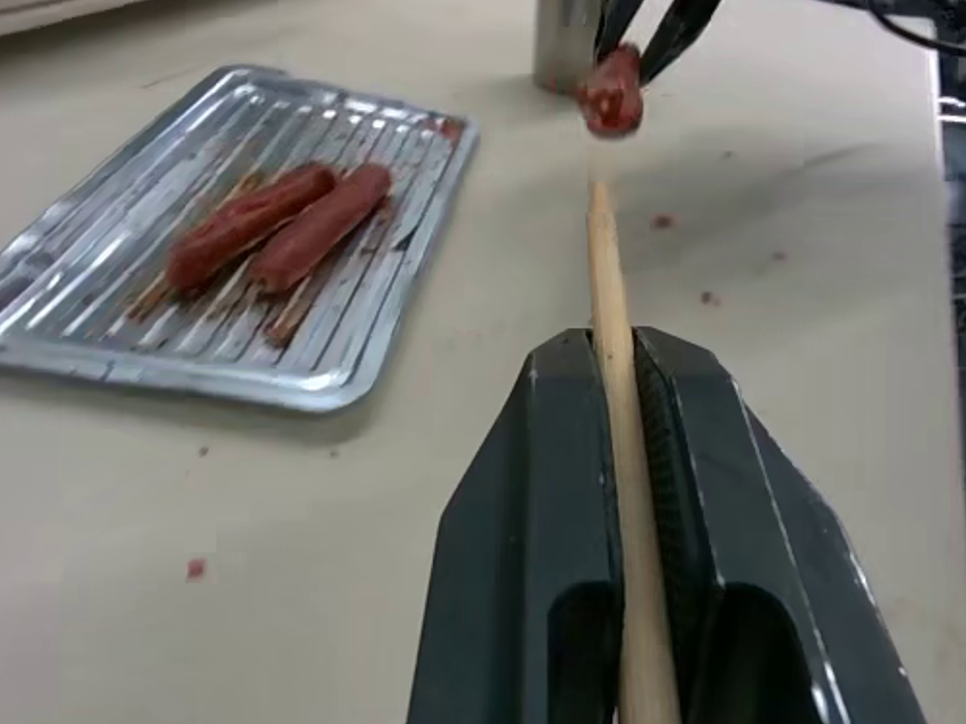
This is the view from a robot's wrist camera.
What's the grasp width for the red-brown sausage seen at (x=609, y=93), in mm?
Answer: Around 26 mm, I'd say.
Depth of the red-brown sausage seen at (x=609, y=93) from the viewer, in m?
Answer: 0.307 m, roughly.
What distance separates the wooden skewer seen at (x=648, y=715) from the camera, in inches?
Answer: I'd say 2.4 in.
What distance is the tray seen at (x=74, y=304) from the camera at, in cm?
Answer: It's about 24.9 cm away.
